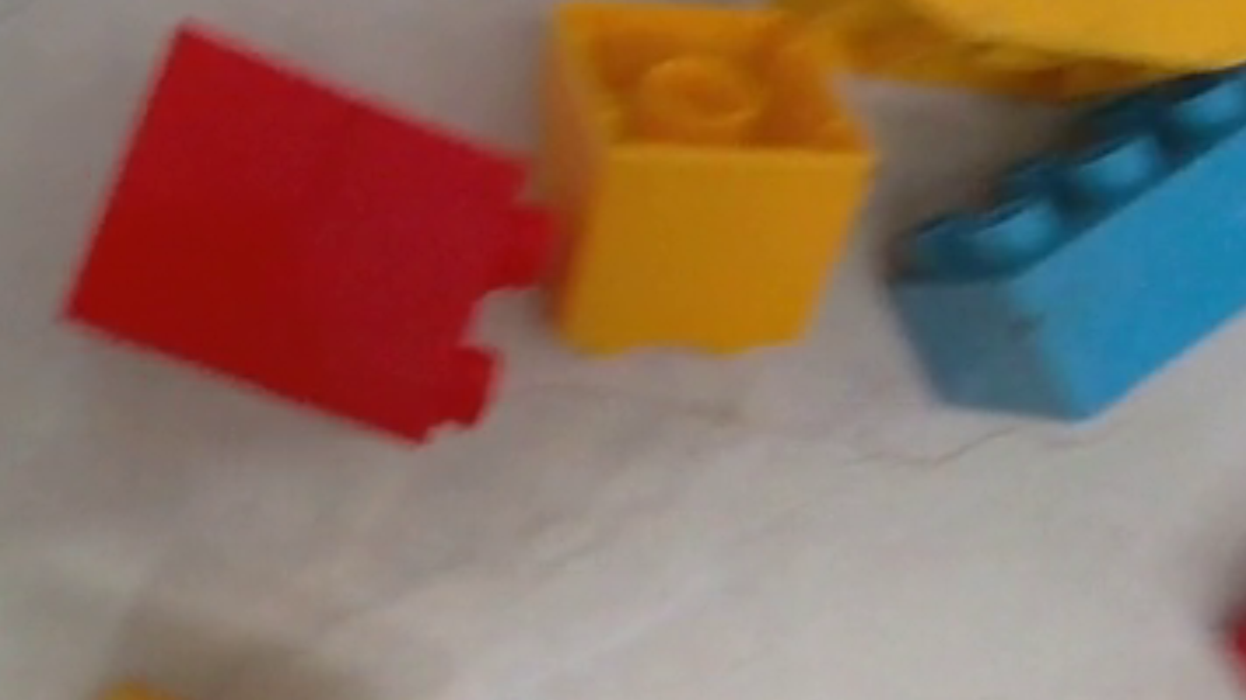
From the image, the width of the red lego at (302, 239) is estimated at 0.04 m.
From the lens, the red lego at (302, 239) is about 0.14 m away.
By my estimate, the yellow brick at (705, 162) is 0.15 m from the camera.
